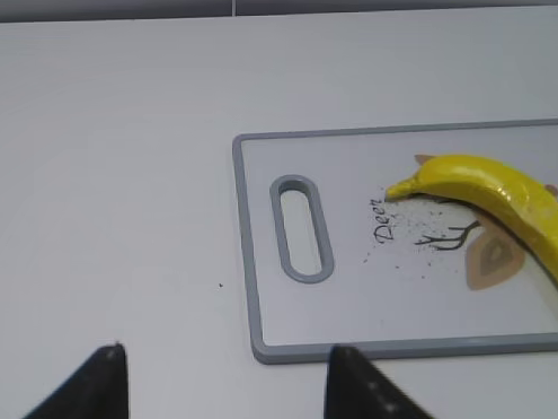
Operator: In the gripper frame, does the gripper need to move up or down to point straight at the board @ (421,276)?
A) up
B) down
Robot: B)
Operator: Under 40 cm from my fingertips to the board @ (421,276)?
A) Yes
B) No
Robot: A)
